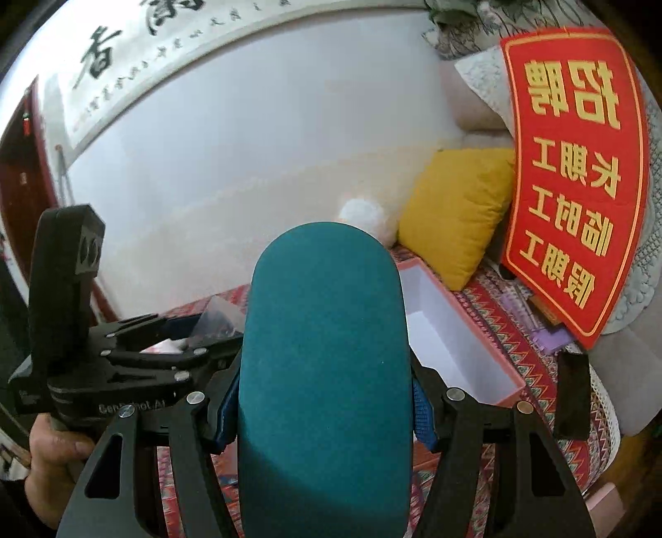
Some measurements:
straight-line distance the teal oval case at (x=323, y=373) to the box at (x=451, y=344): 16.4 inches
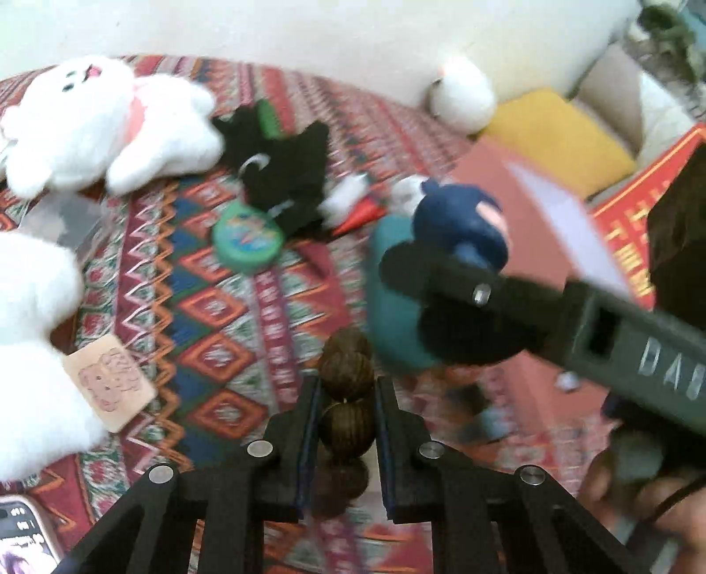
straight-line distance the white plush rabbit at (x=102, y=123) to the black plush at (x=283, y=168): 6.5 inches
